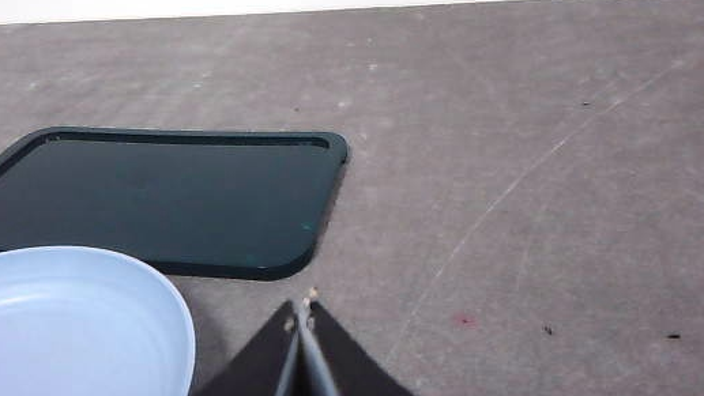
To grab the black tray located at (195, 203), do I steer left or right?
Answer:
left
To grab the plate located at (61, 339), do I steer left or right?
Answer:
left
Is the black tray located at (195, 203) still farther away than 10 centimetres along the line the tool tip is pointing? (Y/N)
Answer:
Y
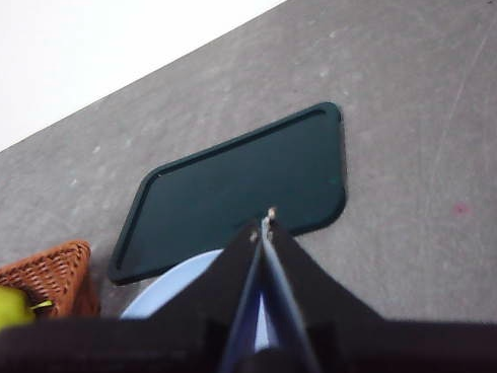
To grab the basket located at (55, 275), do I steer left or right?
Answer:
left
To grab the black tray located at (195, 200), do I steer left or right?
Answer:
left
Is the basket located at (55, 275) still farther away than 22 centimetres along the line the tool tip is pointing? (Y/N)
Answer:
Y
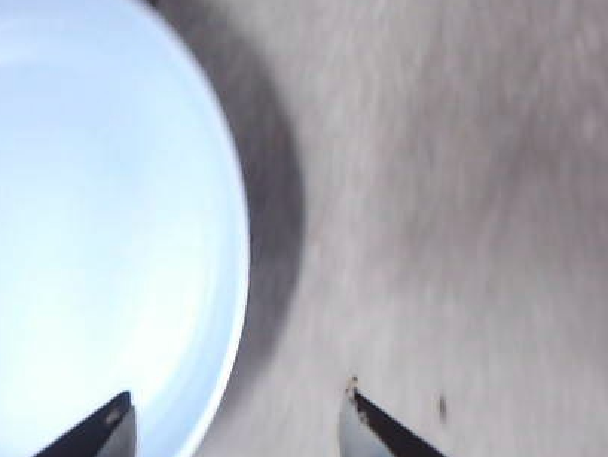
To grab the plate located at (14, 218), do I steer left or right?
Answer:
left
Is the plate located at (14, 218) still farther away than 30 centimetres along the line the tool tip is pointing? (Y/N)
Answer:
N
